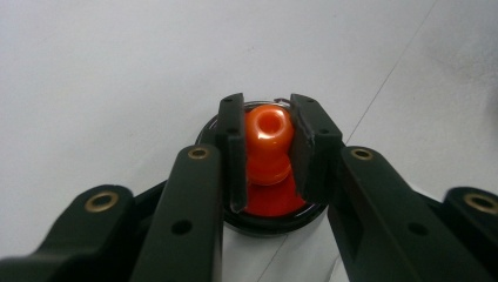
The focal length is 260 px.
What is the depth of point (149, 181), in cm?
12.1
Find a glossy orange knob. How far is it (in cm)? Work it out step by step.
Pixel: (268, 123)
Edges: (269, 105), (269, 185)
Apparent size = 185 − 105 = 80 px
Real size ≈ 3.2 cm
Distance from the camera = focal length × real size / apparent size = 260 × 3.2 / 80 = 10.4 cm
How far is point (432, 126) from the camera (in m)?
0.152
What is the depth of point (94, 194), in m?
0.060
